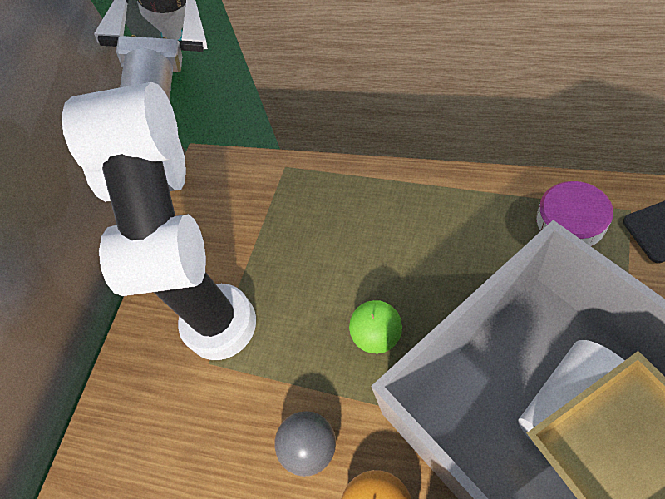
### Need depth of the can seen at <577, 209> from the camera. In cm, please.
66.8cm.

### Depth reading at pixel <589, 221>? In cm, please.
65.7cm.

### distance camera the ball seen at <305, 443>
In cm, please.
55.7cm.

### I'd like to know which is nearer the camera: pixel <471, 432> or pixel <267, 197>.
Pixel <471, 432>.

